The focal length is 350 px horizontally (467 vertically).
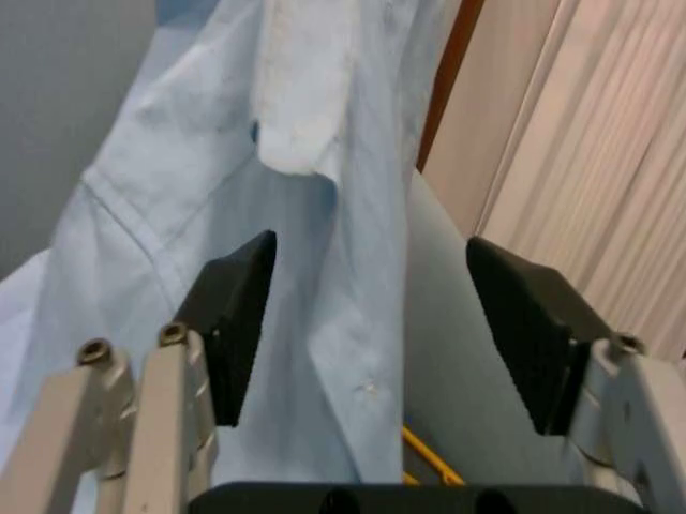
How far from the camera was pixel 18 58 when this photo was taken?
1.286 feet

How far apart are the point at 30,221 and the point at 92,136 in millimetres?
109

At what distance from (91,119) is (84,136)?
2.0cm

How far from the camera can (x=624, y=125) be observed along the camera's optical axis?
2.452 ft

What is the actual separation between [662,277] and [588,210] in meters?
0.16

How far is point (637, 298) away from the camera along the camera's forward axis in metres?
0.70

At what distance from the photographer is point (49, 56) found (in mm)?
404

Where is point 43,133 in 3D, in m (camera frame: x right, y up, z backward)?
(-0.363, 0.116, -0.422)

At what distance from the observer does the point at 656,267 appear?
0.69 m

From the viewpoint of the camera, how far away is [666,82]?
2.311 feet

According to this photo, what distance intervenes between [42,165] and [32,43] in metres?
0.10

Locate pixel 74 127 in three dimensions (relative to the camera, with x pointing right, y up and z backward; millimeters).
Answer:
(-334, 124, -434)

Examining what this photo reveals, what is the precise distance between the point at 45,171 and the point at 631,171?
103.7 cm

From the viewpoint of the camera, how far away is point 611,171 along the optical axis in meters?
0.75

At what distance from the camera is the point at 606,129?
76.3 cm

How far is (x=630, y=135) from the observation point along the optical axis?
0.74 m

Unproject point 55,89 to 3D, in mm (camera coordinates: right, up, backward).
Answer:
(-343, 154, -415)
